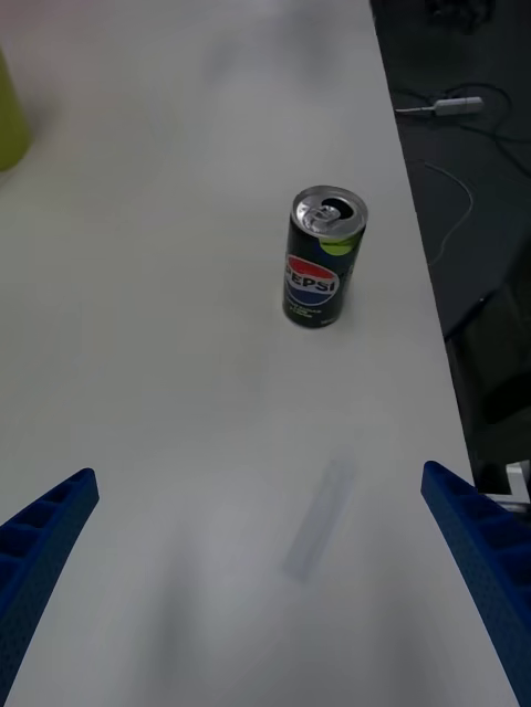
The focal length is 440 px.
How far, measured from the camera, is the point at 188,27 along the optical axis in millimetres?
652

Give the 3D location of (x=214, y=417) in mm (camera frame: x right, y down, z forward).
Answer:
(-37, 45, 319)

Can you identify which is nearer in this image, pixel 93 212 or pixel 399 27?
pixel 93 212

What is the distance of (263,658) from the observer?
24.4cm

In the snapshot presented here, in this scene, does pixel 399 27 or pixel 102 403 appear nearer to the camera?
pixel 102 403

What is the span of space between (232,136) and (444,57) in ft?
8.009

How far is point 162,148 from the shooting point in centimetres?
48.9

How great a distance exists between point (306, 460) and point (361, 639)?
109mm

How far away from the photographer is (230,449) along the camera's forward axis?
30.7 centimetres

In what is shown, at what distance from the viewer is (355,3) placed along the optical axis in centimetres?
70.9

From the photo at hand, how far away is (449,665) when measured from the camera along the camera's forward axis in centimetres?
24.4

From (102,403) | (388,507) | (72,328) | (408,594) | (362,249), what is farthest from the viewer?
(362,249)

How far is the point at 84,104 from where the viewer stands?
0.533 metres

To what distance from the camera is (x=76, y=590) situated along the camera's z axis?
259mm

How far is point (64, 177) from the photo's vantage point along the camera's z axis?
458mm

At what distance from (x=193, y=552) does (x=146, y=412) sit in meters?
0.104

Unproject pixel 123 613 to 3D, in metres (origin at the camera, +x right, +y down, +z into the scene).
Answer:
(-0.083, 0.152, 0.254)

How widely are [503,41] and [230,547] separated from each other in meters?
3.131

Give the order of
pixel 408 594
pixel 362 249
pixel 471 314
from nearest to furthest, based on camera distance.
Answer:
pixel 408 594
pixel 362 249
pixel 471 314

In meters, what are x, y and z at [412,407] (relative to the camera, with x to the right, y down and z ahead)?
(0.111, 0.039, 0.326)

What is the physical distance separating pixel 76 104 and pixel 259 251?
33.6cm

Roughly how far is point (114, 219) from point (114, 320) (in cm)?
12.5

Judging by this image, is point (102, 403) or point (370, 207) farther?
point (370, 207)
